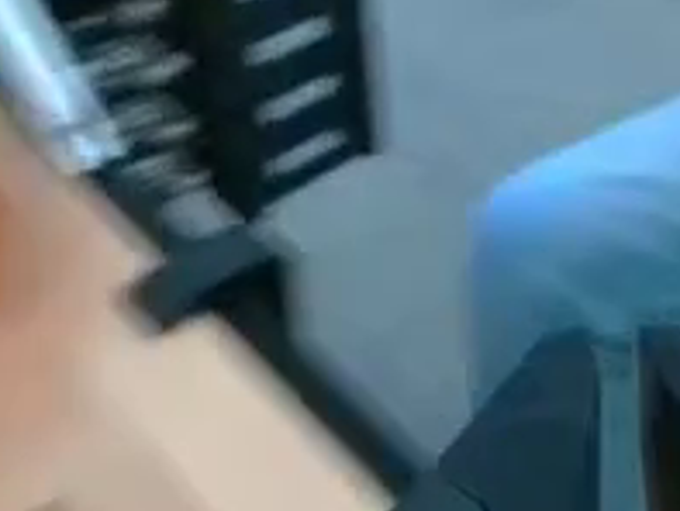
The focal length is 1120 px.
the point at (246, 364) farther than the point at (671, 422) by: 32.0 centimeters
the point at (246, 174) distance to camera: 68.2 centimeters
camera range to the point at (108, 219): 46.9 centimeters
lens-to-point at (512, 502) distance: 7.1 centimeters
the point at (512, 195) camera distance: 78.8 centimeters
the point at (426, 288) depth (from camera): 148.4 centimeters
